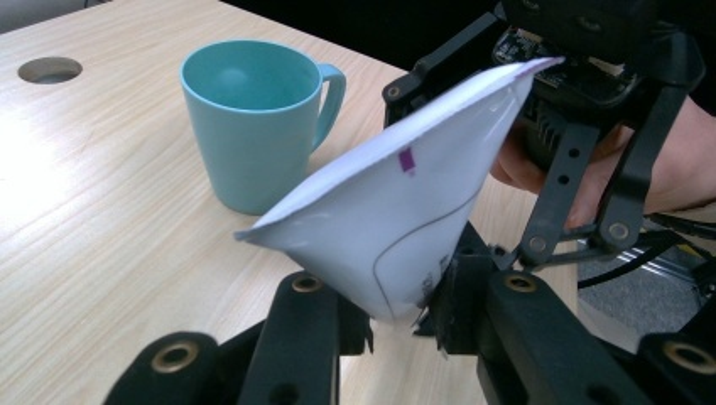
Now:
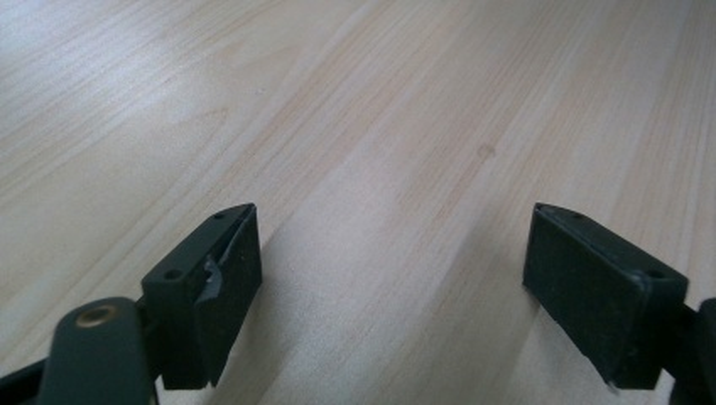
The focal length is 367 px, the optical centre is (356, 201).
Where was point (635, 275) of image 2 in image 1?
on the gripper
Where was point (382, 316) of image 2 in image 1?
out of view
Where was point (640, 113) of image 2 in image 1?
[404, 357]
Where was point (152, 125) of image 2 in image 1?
out of view
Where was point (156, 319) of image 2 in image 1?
on the gripper
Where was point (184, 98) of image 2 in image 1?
[101, 382]
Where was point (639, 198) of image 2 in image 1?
out of view
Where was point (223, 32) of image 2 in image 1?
[132, 312]
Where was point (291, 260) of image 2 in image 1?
out of view
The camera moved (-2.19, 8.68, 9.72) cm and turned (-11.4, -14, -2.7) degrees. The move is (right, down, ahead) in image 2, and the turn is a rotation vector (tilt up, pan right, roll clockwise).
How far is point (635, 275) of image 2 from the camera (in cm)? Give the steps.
Match in image 1: it moves with the camera, so can't triangulate
Depth by eye ≈ 6.1 cm
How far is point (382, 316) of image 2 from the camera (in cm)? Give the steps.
Match in image 1: out of view, so can't triangulate
Depth by eye ≈ 9.9 cm
